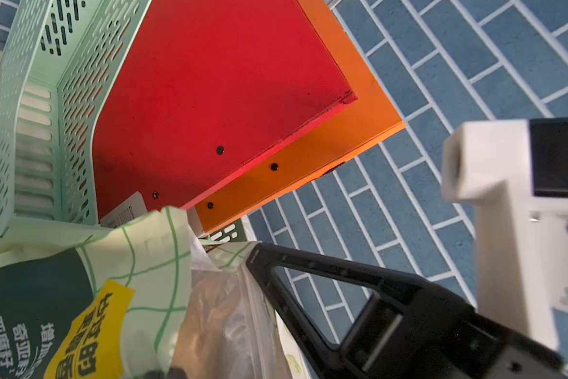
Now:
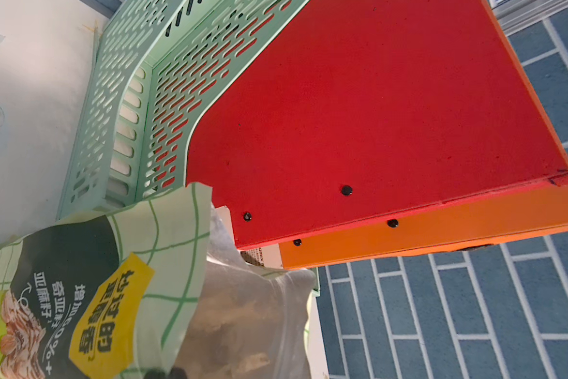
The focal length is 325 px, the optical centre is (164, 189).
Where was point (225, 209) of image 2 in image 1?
[138, 194]
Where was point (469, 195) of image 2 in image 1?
[296, 128]
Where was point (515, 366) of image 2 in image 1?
[423, 258]
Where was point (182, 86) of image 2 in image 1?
[80, 97]
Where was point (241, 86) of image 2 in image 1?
[129, 84]
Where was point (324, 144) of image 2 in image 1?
[197, 117]
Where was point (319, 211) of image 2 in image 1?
[205, 173]
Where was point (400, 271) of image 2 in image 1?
[324, 207]
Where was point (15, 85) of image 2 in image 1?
out of view
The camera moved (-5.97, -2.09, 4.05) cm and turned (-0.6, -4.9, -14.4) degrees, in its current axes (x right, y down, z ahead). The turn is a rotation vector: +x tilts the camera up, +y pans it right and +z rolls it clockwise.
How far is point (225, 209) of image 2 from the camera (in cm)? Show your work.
Match in image 1: (138, 194)
Lens distortion: small
With the camera's turn undone = (138, 194) rotated by (0.6, 4.9, 14.4) degrees = (166, 187)
Shift in x = 166 - 225 = -59 px
Pixels from centre = 166 - 164 = 2 px
Depth = (focal length * move right - pixels from centre * move ahead) / shift = (325 * (-5.97) - 2 * 4.05) / (-59) = (-1940.25 - 8.1) / (-59) = -1948.35 / (-59) = 33.0 cm
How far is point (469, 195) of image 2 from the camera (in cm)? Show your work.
Match in image 1: (296, 128)
Lens distortion: small
With the camera's turn undone = (296, 128) rotated by (0.6, 4.9, 14.4) degrees = (342, 162)
Shift in x = 342 - 469 = -127 px
Pixels from centre = 342 - 164 = 178 px
Depth = (focal length * move right - pixels from centre * move ahead) / shift = (325 * (-5.97) - 178 * 4.05) / (-127) = (-1940.25 - 720.9) / (-127) = -2661.15 / (-127) = 21.0 cm
